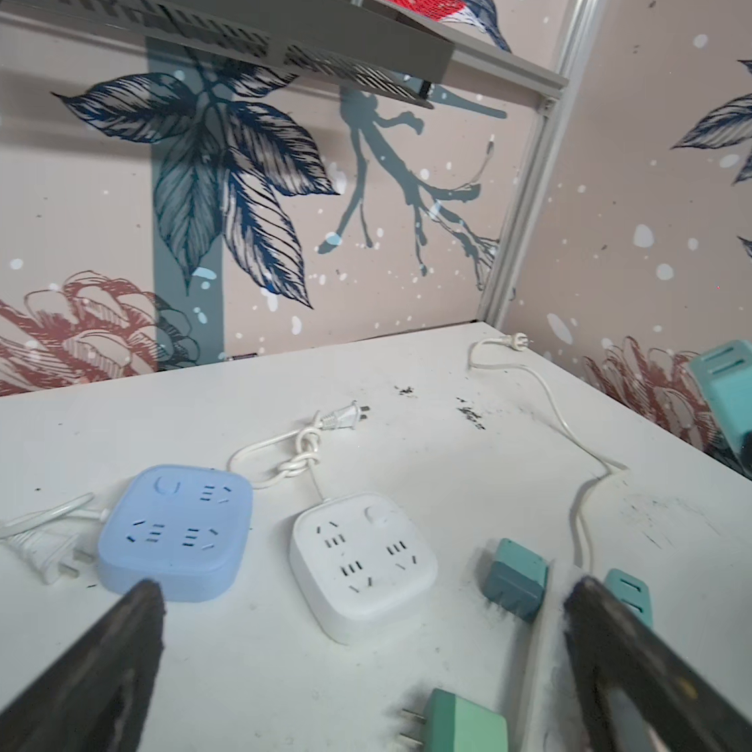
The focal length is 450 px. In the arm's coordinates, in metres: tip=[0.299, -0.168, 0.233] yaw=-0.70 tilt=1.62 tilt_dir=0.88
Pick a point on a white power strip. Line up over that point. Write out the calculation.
White power strip: pixel (363, 563)
Where the gripper would land: below the picture
Error right in the picture ~ 0.037 m
Error up in the picture ~ 0.180 m
Picture right, in the arm's axes = (cos(yaw), sin(yaw)) = (cos(-0.70), sin(-0.70)) = (0.765, -0.644)
Picture up, in the arm's axes = (-sin(yaw), cos(yaw)) = (0.644, 0.765)
Move = error right * picture right + error up * picture up = 0.037 * (0.765, -0.644) + 0.180 * (0.644, 0.765) = (0.144, 0.114) m
Goal = tip + move = (0.299, -0.168) + (0.144, 0.114) = (0.443, -0.054) m
Length of the move = sqrt(0.144**2 + 0.114**2) = 0.184 m
Lined up already (within 0.02 m)? 0.184 >= 0.02, so no
